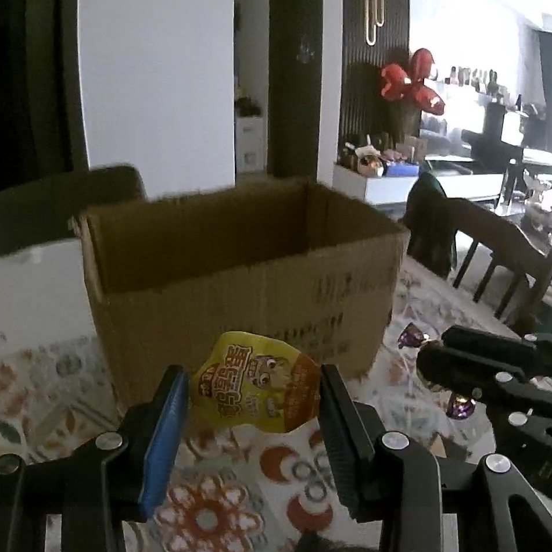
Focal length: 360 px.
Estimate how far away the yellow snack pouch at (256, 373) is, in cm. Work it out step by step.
Physical size ≈ 3.1 cm
Edge pixels: (252, 426), (259, 335)
Apparent size = √((259 - 252)² + (426 - 335)²) = 91 px
Depth = focal length × physical size / apparent size = 360 × 3.1 / 91 = 12.3 cm
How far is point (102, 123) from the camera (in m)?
1.142
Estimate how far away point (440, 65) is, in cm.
233.9
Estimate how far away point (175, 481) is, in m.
0.237
